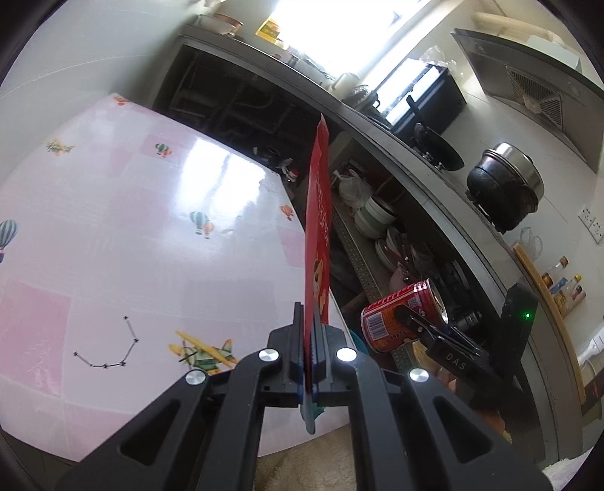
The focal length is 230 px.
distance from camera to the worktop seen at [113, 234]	207 mm
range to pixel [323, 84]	1362 mm
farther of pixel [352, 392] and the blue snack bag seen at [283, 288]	No blue snack bag in view
